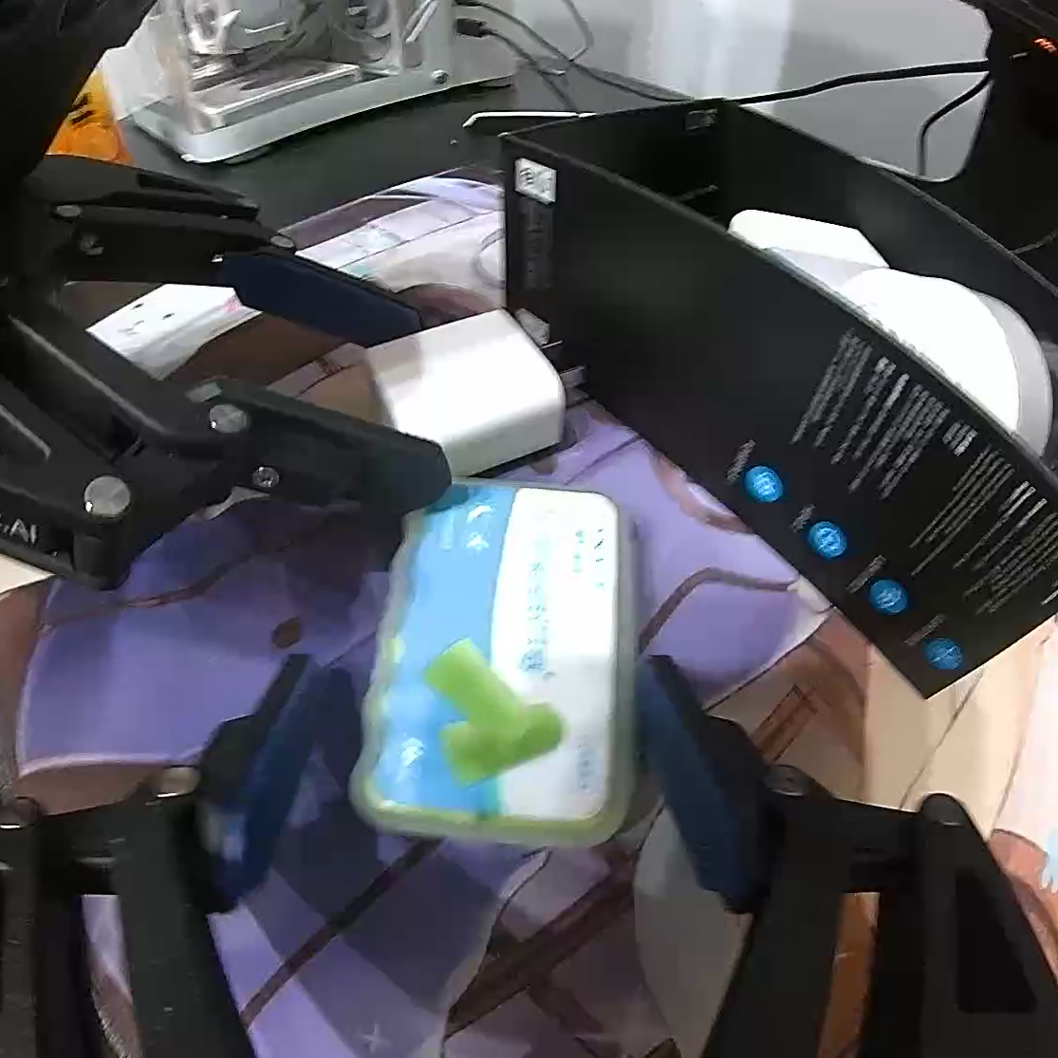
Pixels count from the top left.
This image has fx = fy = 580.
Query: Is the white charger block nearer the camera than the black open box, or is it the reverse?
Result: The black open box.
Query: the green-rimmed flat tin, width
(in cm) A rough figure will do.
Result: 5 cm.
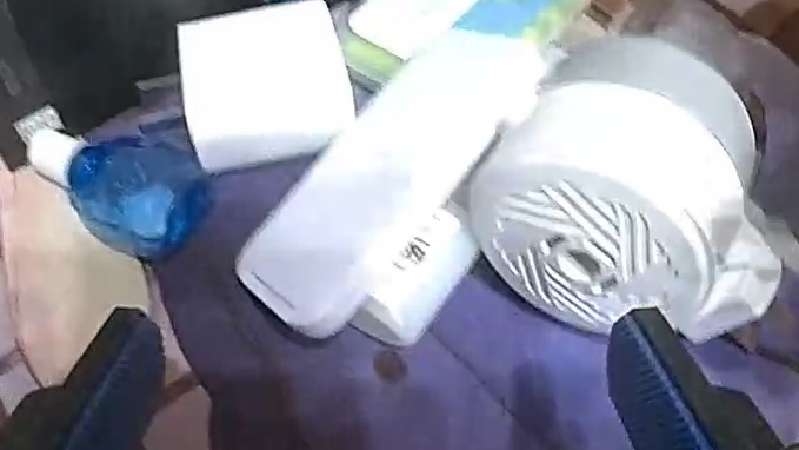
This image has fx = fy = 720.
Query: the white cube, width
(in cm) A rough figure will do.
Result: 4 cm.
